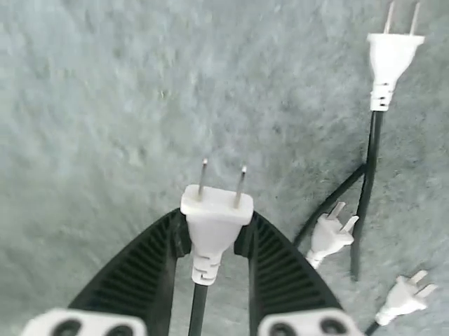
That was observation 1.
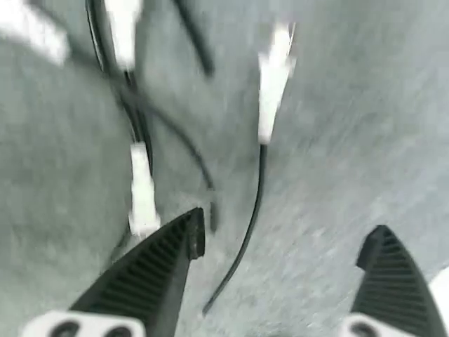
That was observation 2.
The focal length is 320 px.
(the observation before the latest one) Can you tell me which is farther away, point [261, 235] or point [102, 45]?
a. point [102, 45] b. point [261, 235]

a. point [102, 45]

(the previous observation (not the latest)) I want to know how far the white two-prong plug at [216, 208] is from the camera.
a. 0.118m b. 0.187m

a. 0.118m

